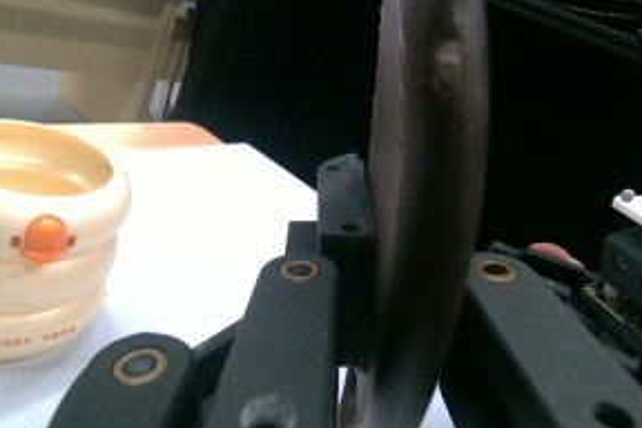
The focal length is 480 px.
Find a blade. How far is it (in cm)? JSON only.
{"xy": [426, 179], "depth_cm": 5.8}
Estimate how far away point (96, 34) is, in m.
1.63
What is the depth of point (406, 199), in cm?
6.1
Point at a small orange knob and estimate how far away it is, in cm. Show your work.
Location: (45, 237)
Opposite edges: (26, 258), (62, 221)
Span in the image = √((62 − 26)² + (258 − 221)²) = 52 px
Physical span ≈ 2.2 cm
Depth = focal length × physical span / span in the image = 480 × 2.2 / 52 = 20.3 cm
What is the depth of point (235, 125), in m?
1.63
